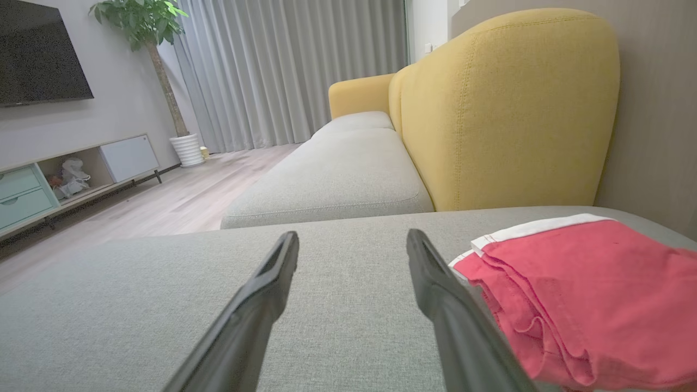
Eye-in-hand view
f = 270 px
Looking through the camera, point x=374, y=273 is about 31cm away.
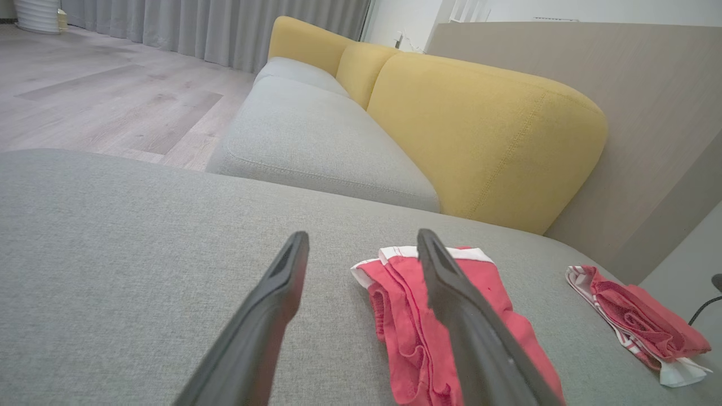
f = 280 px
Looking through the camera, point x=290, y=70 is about 176cm away.
